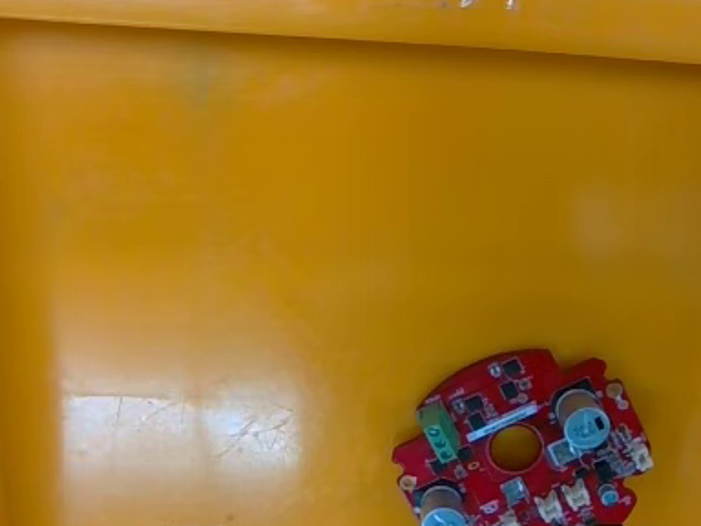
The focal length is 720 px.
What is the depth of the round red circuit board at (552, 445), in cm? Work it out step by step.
Physical span: about 8.9 cm
Edges: (415, 514), (632, 406)
Span in the image = sqrt((632 - 415)^2 + (514 - 406)^2) = 242 px
Depth = focal length * physical span / span in the image = 720 * 8.9 / 242 = 26.5 cm
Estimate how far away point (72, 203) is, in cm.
22.7
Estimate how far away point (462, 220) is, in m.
0.239
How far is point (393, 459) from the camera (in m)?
0.266
